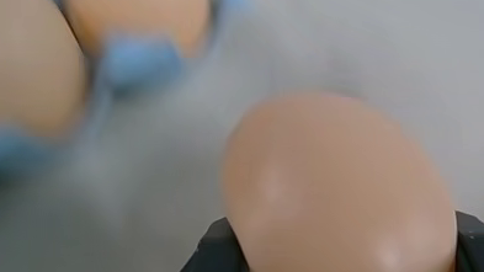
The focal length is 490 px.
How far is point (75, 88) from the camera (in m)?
0.13
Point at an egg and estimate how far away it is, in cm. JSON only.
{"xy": [339, 204], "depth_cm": 7.1}
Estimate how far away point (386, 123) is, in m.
0.09
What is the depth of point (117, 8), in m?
0.14
